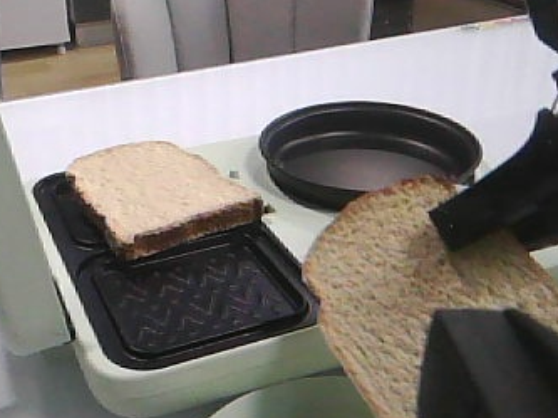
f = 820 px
how far pixel 64,180 from pixel 557,125
Use inches.
roughly 14.3 inches
Pixel 366,408 from pixel 468,417, distance (inches)?
roughly 15.6 inches
What is the depth value of pixel 302,212 (inches)?
roughly 22.6 inches
Let me know the depth of pixel 557,125. Use inches.
roughly 15.1 inches
does pixel 155,86 sit further than 20 inches away from the lens
Write 1 for yes and 0 for no.
1
between pixel 471,412 and pixel 64,180 which is further from camera
pixel 64,180
For this image, determine the depth of pixel 366,408. Use inches.
roughly 19.0 inches
